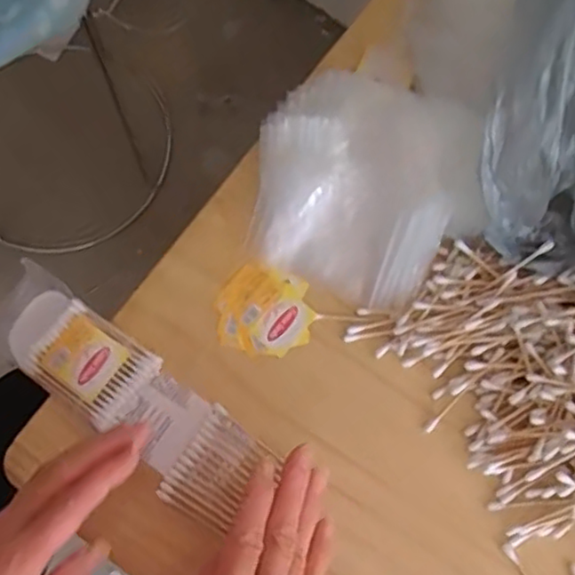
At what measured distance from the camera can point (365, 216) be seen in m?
0.45

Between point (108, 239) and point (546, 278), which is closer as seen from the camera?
point (546, 278)

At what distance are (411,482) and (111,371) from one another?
20.1 cm

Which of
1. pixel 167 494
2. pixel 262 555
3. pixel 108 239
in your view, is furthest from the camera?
pixel 108 239

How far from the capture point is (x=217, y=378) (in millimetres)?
441

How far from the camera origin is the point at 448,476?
1.393ft

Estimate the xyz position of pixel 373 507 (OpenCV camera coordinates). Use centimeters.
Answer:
(5.3, 13.5, 41.0)

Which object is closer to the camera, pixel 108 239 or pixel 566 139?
pixel 566 139

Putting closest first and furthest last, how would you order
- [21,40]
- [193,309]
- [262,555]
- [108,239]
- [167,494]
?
[262,555]
[167,494]
[193,309]
[21,40]
[108,239]

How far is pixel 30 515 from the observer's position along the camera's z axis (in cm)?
33.8

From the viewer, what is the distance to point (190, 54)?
102.9 cm

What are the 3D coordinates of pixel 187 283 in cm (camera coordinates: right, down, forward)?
(-6.9, -0.3, 45.8)

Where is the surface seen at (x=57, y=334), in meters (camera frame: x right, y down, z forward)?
(-0.148, 0.030, 0.429)

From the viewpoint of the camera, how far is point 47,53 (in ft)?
3.31

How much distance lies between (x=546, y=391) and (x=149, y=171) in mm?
722

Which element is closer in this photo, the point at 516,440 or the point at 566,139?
the point at 566,139

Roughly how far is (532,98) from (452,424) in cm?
20.2

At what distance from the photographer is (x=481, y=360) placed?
1.429 ft

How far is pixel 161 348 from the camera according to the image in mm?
446

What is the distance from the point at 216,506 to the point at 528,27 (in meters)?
0.32

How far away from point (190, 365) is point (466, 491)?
19.3 centimetres

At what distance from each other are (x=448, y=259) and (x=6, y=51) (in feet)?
1.43

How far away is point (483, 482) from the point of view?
0.42 metres
